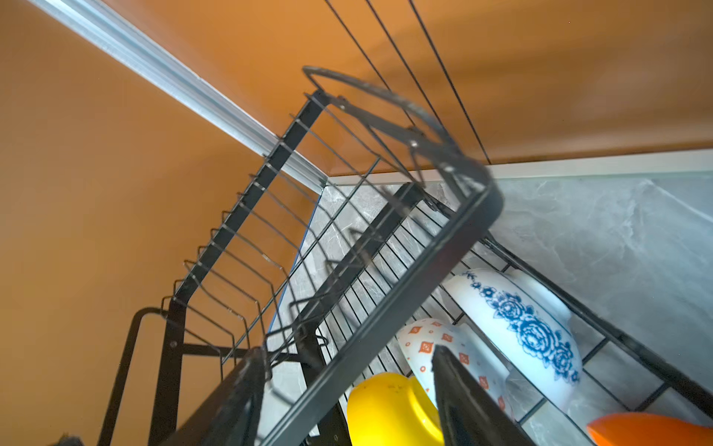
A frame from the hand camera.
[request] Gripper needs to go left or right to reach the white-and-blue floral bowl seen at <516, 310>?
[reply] Right.
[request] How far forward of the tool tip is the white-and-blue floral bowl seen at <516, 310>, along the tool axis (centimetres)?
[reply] Around 6.9 cm.
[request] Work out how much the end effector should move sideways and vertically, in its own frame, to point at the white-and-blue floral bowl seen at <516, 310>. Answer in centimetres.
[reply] Right: 12.2 cm and down: 5.0 cm.
